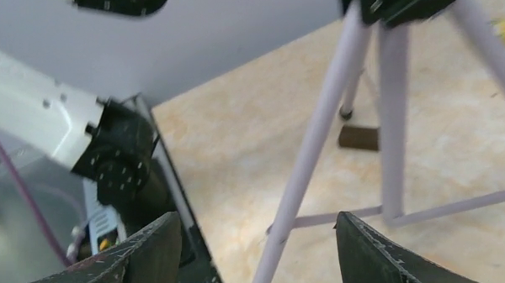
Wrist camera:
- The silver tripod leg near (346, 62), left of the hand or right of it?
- right
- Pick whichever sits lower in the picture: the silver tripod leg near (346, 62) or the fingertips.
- the fingertips
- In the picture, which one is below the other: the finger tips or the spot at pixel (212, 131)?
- the finger tips
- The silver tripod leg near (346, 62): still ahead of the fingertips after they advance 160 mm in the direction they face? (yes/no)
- no
